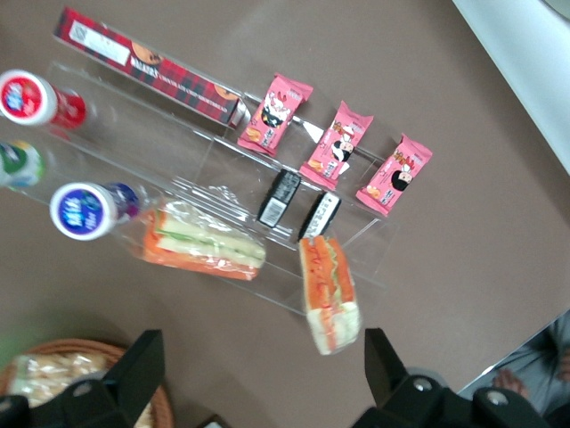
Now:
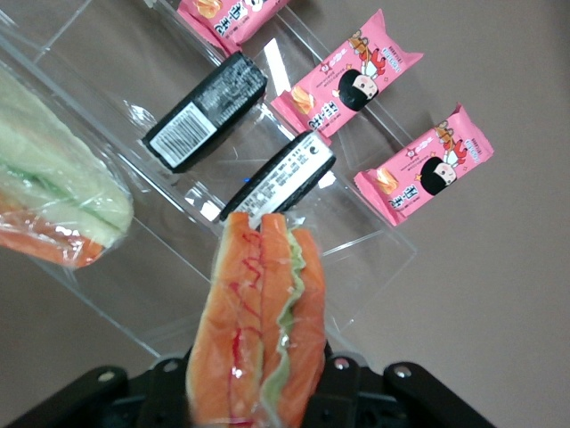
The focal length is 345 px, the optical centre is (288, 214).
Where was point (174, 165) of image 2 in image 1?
[272, 225]
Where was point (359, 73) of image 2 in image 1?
[341, 142]
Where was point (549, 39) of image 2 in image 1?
[452, 67]
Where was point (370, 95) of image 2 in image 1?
[350, 151]
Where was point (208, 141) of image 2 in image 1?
[284, 211]
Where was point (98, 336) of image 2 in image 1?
[241, 321]
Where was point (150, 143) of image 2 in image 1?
[260, 219]
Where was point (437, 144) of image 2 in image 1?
[395, 163]
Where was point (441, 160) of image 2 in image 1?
[400, 171]
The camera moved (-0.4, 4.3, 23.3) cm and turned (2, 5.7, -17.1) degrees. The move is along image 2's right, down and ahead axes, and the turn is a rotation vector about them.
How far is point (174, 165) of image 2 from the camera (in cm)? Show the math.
Match in image 1: (272, 225)
Lens distortion: small
Corrected for the turn = (272, 225) rotated by (-2, -5.7, 17.1) degrees = (233, 227)
Shift in y = 227 - 165 = 62 px
Pixels from centre = 227 - 214 = 13 px
Depth = (focal length * move down - pixels from centre * move ahead) / shift = (345 * 4.3 - 13 * 23.3) / 62 = (1483.5 - 302.9) / 62 = 1180.6 / 62 = 19.0 cm
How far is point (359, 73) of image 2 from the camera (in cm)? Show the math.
Match in image 1: (341, 142)
Lens distortion: small
Corrected for the turn = (341, 142) rotated by (-2, -5.7, 17.1) degrees = (323, 168)
Shift in y = 168 - 73 = 95 px
Pixels from centre = 168 - 214 = -46 px
Depth = (focal length * move down - pixels from centre * move ahead) / shift = (345 * 4.3 - (-46) * 23.3) / 95 = (1483.5 - (-1071.8)) / 95 = 2555.3 / 95 = 26.9 cm
